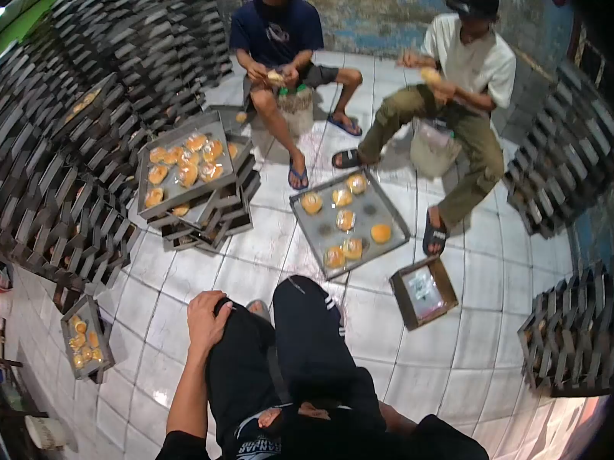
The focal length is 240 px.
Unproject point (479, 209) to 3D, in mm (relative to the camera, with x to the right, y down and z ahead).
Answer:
(1000, -115, 1085)

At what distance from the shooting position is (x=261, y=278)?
105.6cm

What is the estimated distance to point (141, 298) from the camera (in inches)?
40.49

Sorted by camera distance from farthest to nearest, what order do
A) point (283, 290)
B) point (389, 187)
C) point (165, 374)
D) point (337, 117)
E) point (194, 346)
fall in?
1. point (337, 117)
2. point (389, 187)
3. point (165, 374)
4. point (283, 290)
5. point (194, 346)

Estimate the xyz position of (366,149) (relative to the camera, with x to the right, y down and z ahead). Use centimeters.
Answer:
(28.7, -37.7, 104.9)

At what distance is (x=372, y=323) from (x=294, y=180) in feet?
2.65

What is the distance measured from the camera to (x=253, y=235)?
1145mm

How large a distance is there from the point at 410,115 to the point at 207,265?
3.881 ft

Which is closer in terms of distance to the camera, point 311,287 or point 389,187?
point 311,287

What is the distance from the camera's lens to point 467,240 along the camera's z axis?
1.05 meters

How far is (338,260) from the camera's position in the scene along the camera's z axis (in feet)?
3.41

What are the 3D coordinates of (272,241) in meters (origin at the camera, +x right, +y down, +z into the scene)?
(-0.165, 0.057, 1.122)

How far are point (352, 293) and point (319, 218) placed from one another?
1.306 ft

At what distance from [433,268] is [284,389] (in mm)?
841

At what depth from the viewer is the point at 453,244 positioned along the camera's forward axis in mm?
1040

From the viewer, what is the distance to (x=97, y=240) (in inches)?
33.25

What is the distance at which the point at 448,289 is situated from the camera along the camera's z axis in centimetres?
86.8

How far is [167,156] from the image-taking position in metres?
0.93

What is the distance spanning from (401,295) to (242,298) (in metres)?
0.70

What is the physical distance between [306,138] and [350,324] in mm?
1092

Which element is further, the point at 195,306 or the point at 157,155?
the point at 157,155

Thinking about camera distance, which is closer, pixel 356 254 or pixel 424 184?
pixel 356 254

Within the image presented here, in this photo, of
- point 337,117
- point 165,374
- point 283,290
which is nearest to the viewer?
point 283,290
